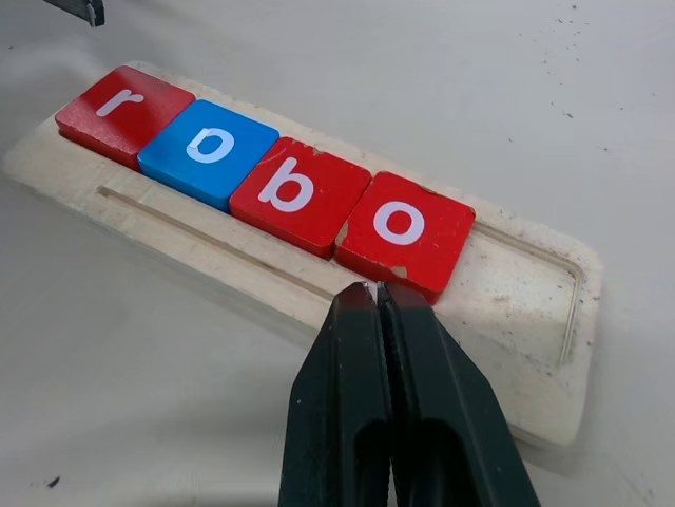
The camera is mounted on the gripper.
Measured in 3D, the distance from the spot at [222, 418] to the wooden tray at [512, 278] is 8.3 cm.
Along the camera's viewing axis, the spot at [80, 117] is 12.5 cm out.
The Euclidean distance from the spot at [592, 457] to the spot at [80, 117] measures 16.4 cm.
The wooden tray at [512, 278] lies at roughly 11.4 cm from the camera.
Of the spot at [668, 219] and the spot at [222, 418], the one sitting further away is the spot at [668, 219].
For the spot at [569, 450] versus the spot at [193, 114], closer to the camera is the spot at [569, 450].
